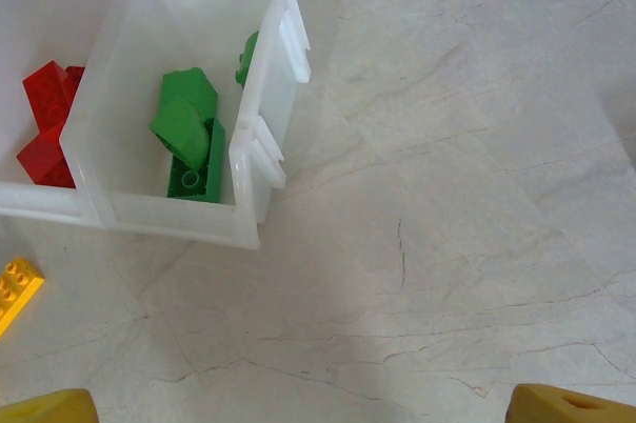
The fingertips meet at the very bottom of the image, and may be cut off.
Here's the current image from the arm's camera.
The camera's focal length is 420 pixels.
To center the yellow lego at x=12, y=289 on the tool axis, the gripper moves 227 millimetres left and 97 millimetres down.
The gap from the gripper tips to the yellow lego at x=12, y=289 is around 325 millimetres.
